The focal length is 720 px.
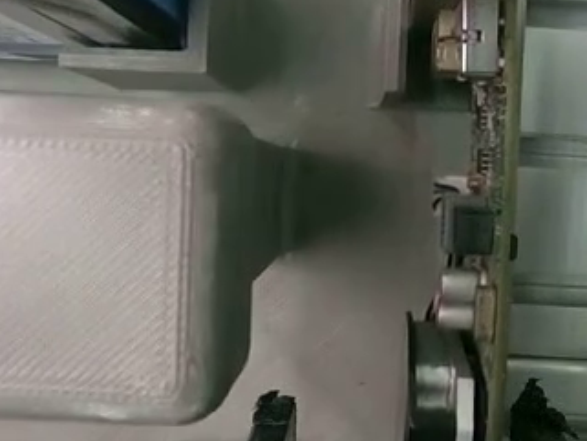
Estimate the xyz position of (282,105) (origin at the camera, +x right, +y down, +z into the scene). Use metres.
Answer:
(-0.003, -0.032, 0.199)

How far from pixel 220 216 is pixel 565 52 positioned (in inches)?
6.46

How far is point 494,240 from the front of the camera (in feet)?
0.403

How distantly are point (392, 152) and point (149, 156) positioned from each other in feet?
0.466

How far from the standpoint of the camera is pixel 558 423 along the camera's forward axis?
0.133 meters

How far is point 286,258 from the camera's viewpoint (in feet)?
0.663

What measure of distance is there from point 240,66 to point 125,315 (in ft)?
0.456

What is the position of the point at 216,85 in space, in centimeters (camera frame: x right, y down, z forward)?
(-1.9, -3.4, 18.2)

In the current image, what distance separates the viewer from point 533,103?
7.82 inches

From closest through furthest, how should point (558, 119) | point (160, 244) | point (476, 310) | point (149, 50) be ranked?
1. point (160, 244)
2. point (476, 310)
3. point (149, 50)
4. point (558, 119)

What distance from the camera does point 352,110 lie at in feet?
0.648

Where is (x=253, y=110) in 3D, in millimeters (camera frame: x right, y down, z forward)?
(-11, -30, 200)

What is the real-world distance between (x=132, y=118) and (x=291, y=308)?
0.146 metres

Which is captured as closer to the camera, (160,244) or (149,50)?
(160,244)

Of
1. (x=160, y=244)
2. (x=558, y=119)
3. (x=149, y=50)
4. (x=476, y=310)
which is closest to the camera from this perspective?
(x=160, y=244)

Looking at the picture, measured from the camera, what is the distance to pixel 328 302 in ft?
0.663

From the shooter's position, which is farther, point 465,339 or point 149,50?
point 149,50

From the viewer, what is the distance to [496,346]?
122mm

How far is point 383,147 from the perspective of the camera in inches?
7.77

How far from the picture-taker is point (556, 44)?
197 millimetres

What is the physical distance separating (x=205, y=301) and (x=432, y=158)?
143 mm

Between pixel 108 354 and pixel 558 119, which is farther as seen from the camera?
pixel 558 119
